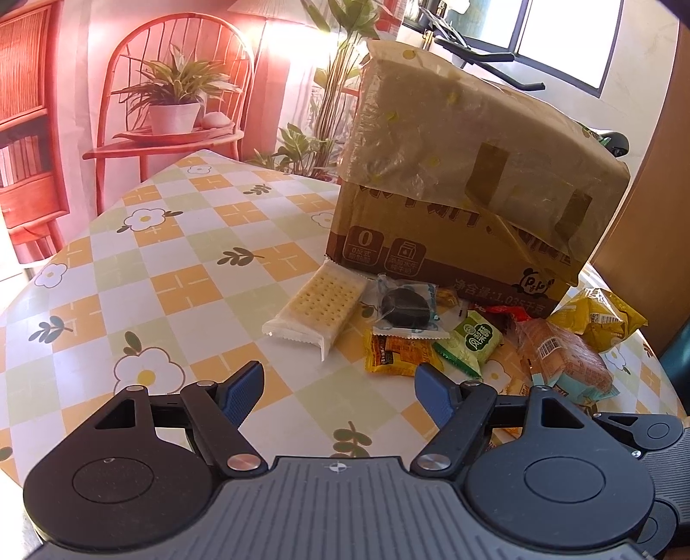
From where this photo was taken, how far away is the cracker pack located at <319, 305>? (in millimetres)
266 mm
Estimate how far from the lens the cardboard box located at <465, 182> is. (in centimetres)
26.2 cm
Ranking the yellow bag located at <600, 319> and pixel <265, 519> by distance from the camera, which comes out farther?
The yellow bag located at <600, 319>
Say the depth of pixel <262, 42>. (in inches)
25.6 in
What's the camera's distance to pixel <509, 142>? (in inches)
9.1 in
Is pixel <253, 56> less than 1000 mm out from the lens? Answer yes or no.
Yes
